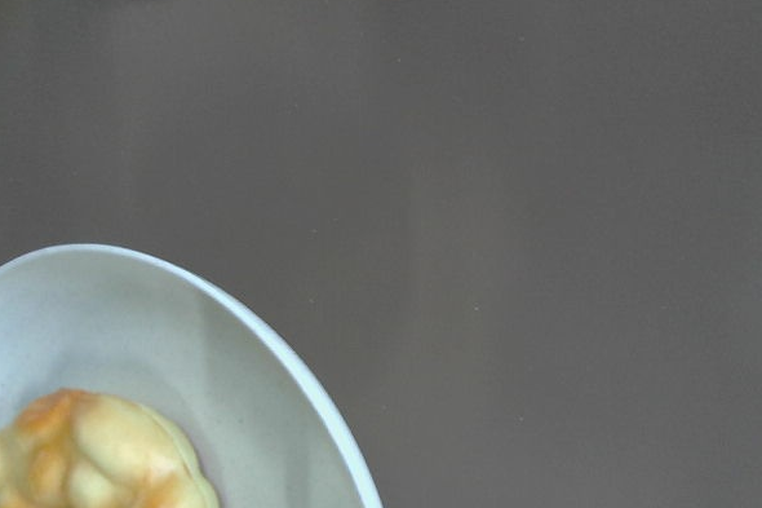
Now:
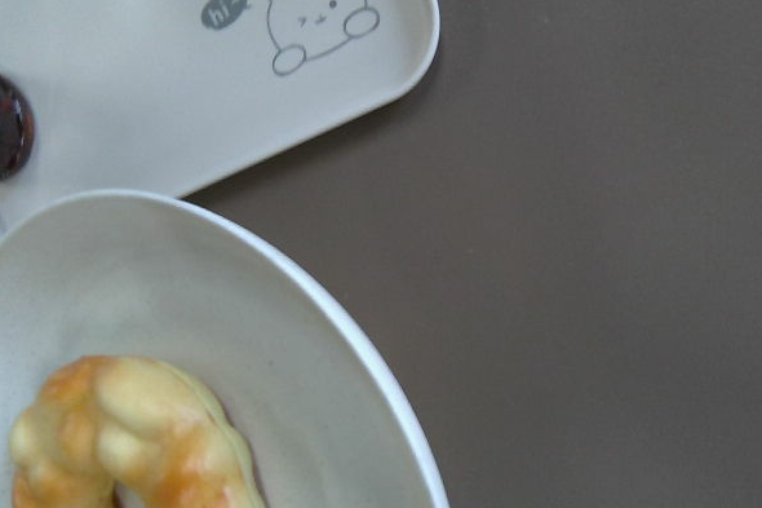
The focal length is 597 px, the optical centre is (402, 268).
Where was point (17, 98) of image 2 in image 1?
out of view
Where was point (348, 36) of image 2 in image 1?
out of view
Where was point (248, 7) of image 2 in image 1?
out of view
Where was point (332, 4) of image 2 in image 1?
out of view
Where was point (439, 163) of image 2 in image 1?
[511, 7]
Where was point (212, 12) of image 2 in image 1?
out of view
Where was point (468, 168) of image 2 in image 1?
[535, 16]
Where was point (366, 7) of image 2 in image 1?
out of view
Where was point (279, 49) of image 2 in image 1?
out of view
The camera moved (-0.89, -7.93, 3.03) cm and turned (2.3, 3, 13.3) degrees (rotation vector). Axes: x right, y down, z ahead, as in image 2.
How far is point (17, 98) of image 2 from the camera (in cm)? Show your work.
Match in image 1: out of view, so can't triangulate
Depth by eye ≈ 34.6 cm
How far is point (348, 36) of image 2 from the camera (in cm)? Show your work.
Match in image 1: out of view, so can't triangulate
Depth by eye ≈ 28.8 cm
